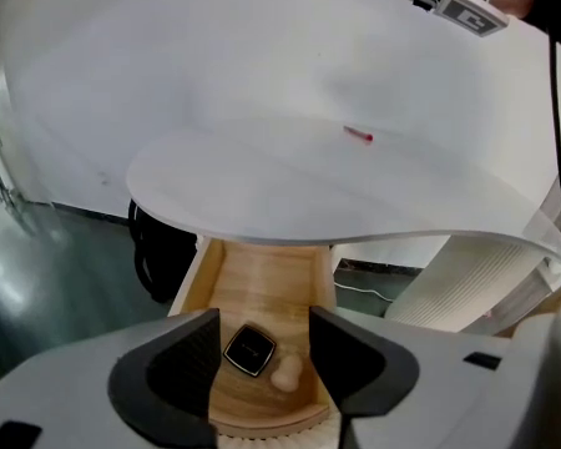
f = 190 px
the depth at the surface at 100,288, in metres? ~0.803 metres
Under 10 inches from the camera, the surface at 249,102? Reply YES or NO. NO
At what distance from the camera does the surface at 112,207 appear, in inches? ~42.0 inches
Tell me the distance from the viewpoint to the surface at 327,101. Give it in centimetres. ~56.1 centimetres
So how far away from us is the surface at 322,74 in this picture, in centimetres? ~50.4 centimetres
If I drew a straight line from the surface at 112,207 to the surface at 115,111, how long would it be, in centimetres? ~74.5 centimetres
